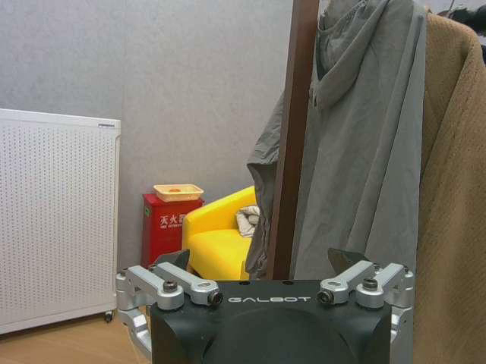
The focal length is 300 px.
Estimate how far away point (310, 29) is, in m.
0.557
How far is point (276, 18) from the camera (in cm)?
224.7
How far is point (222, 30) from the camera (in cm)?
204.3
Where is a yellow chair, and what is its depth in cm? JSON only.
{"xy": [216, 246], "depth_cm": 175.0}
